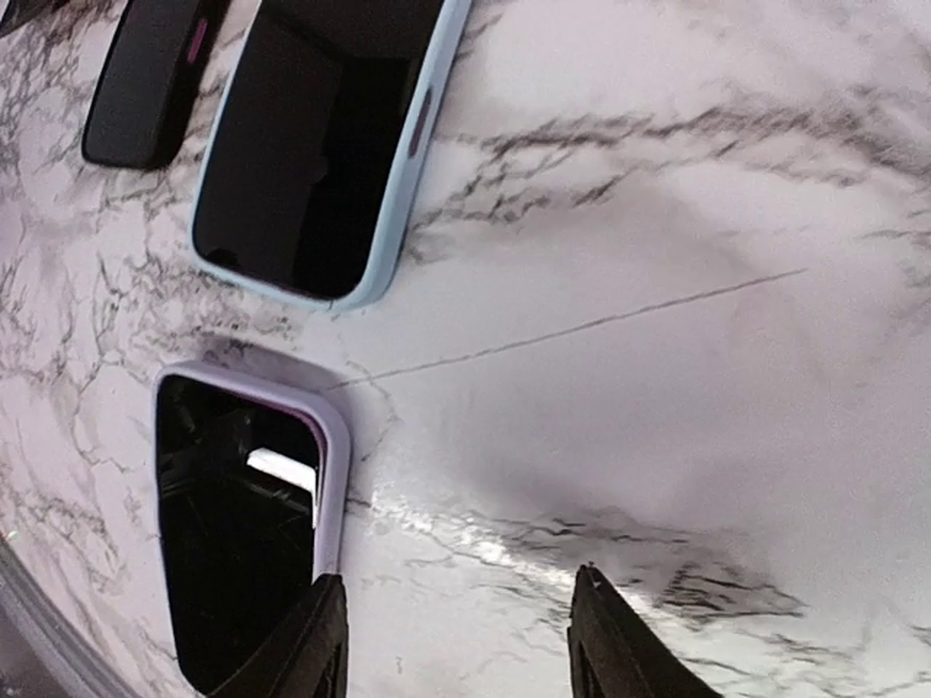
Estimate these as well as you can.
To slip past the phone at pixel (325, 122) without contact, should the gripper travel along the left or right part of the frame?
right
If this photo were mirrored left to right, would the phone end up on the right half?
yes
